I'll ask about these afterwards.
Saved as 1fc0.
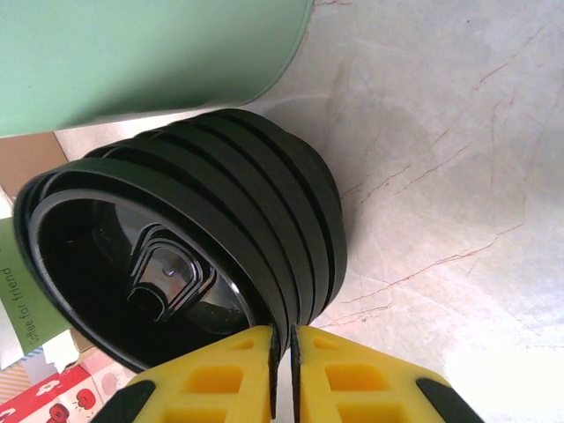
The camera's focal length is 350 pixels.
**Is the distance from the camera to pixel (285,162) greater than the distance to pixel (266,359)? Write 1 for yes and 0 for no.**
1

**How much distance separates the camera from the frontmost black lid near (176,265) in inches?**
4.5 inches

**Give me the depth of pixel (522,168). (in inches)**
3.4 inches

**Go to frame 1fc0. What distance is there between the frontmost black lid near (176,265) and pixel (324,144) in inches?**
2.6 inches

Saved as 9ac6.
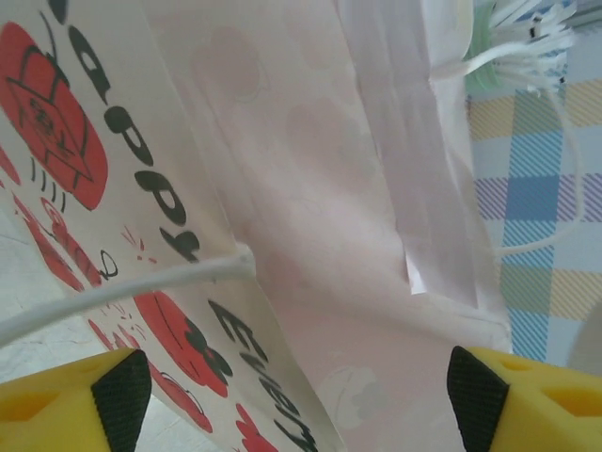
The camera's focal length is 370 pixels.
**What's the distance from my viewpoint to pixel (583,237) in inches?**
25.7 inches

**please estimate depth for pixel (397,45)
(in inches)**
5.1 inches

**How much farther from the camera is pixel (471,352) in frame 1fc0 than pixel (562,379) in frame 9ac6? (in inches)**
1.7 inches

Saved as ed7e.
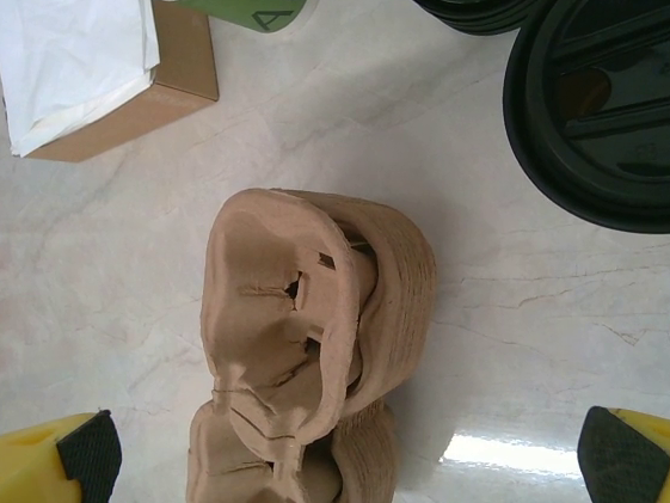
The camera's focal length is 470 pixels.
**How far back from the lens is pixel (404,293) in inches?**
8.1 inches

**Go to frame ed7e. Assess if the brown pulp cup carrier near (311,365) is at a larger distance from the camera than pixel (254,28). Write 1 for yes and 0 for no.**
0

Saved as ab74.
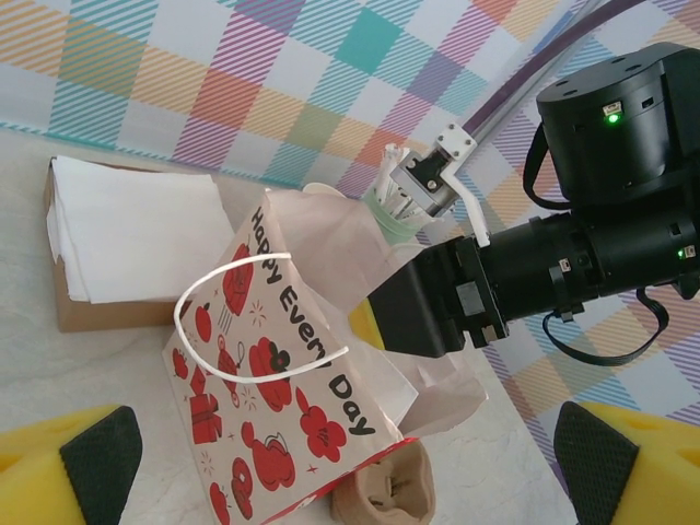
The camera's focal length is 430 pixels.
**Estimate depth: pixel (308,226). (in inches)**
15.0 inches

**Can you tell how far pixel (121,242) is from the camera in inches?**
18.7 inches

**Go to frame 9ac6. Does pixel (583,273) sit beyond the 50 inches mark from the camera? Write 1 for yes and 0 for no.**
0

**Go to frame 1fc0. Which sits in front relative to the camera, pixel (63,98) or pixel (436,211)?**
pixel (63,98)

